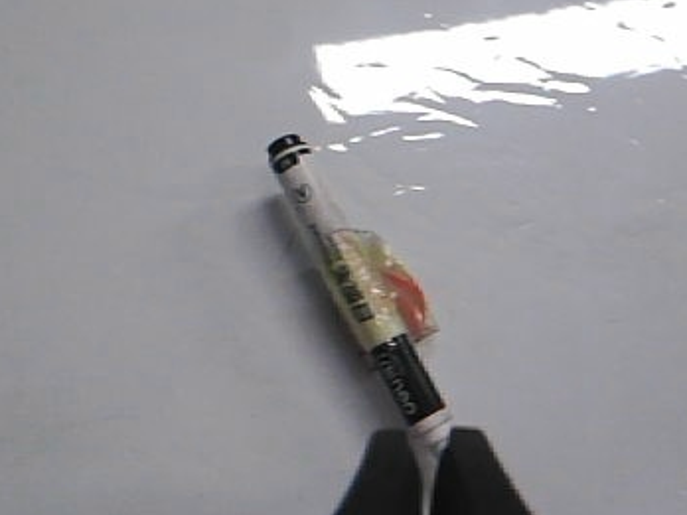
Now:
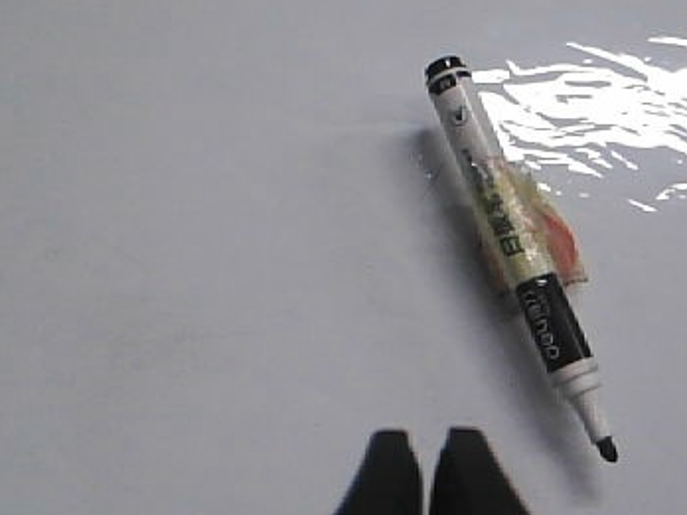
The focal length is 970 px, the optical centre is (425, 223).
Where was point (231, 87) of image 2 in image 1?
[84, 174]
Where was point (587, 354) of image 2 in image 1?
[441, 405]
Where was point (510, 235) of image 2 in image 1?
[360, 303]
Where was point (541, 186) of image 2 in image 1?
[387, 247]
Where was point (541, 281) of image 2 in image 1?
[393, 343]
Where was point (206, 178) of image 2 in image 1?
[67, 268]
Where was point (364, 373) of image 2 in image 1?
[238, 441]
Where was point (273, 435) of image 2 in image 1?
[157, 511]
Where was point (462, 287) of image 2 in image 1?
[324, 347]
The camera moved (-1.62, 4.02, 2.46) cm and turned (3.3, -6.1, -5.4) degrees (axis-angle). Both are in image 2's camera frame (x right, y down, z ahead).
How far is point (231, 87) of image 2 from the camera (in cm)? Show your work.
Same point in image 1: (84, 174)
Lens distortion: small
With the camera's turn undone = (84, 174) rotated by (-3.3, 6.1, 5.4) degrees = (200, 204)
Shift in y = 204 - 87 = 117 px
Pixels from centre = 204 - 223 = -19 px
Depth = (focal length * move down - pixels from centre * move ahead) / shift = (970 * 4.02 - (-19) * 2.46) / 117 = (3899.4 - (-46.74)) / 117 = 3946.14 / 117 = 33.7 cm
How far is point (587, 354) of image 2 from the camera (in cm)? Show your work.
Same point in image 1: (441, 405)
Lens distortion: small
With the camera's turn undone = (441, 405) rotated by (-3.3, 6.1, 5.4) degrees = (525, 471)
Shift in y = 471 - 354 = 117 px
Pixels from centre = 471 - 223 = 248 px
Depth = (focal length * move down - pixels from centre * move ahead) / shift = (970 * 4.02 - 248 * 2.46) / 117 = (3899.4 - 610.08) / 117 = 3289.32 / 117 = 28.1 cm
